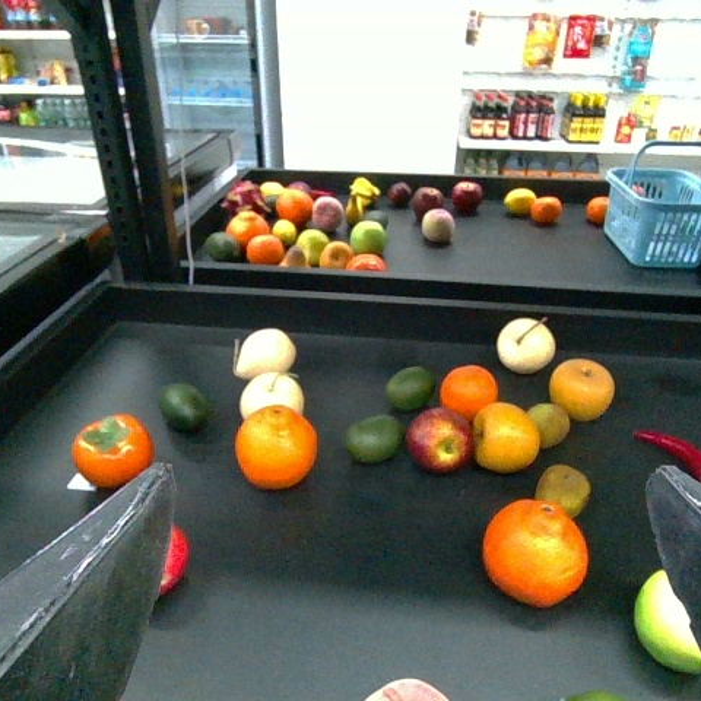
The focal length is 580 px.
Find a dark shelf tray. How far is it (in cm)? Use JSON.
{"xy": [332, 587], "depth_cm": 57.9}
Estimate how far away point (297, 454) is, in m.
0.660
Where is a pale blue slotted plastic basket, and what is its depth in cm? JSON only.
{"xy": [662, 225], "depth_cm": 123.2}
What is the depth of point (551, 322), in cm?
95.2
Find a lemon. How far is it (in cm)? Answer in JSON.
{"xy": [520, 197], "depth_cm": 156.0}
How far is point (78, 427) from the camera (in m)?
0.790
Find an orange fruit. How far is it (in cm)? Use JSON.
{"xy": [536, 554], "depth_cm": 53.1}
